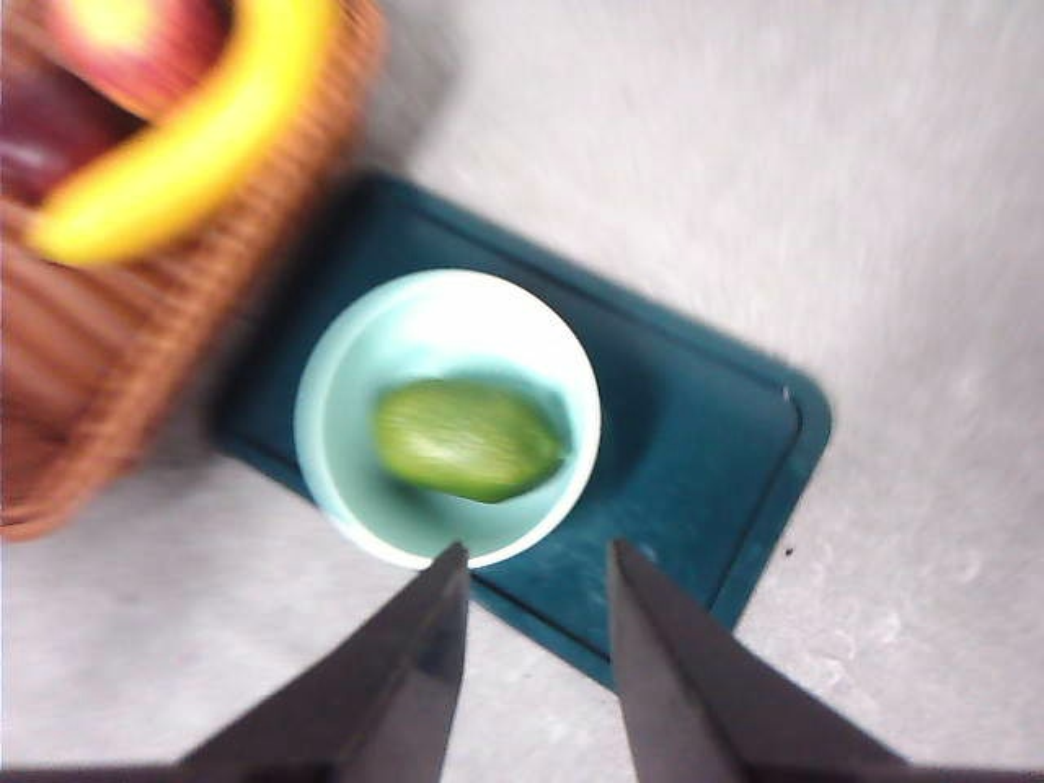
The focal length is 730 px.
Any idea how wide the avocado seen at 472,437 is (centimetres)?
about 4.7 centimetres
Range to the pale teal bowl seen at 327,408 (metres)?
about 0.305 metres
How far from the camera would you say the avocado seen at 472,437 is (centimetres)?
about 29.2 centimetres
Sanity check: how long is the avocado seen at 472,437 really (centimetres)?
about 8.1 centimetres
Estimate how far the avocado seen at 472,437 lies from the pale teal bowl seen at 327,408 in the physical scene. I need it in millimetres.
about 64 millimetres
